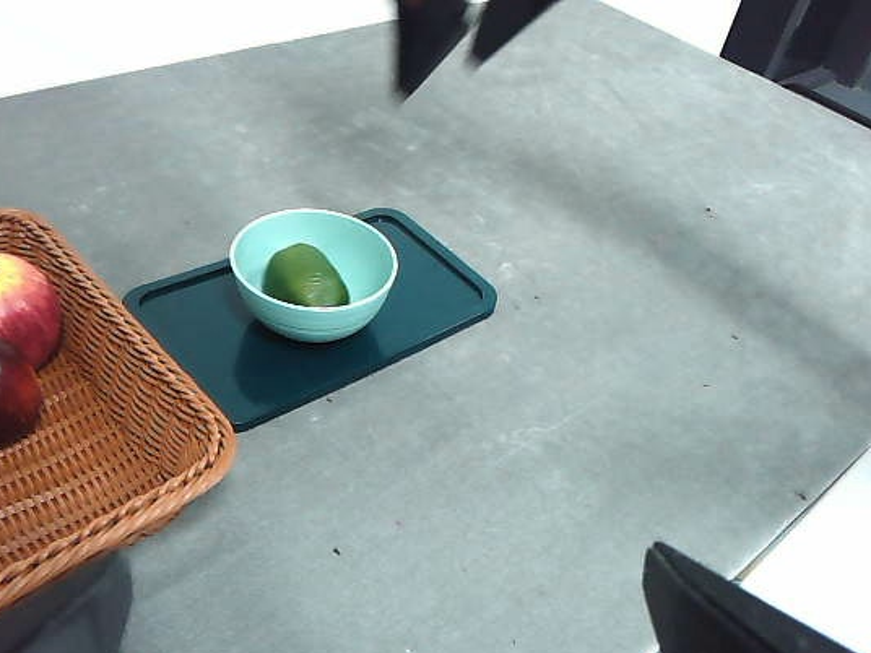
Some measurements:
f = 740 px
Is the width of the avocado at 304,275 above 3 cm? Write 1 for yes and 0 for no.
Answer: 1
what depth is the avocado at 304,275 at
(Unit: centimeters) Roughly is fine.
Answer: 53
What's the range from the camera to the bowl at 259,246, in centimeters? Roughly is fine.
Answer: 55
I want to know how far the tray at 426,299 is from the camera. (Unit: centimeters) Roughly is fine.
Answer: 60
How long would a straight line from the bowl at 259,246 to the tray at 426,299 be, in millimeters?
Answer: 142
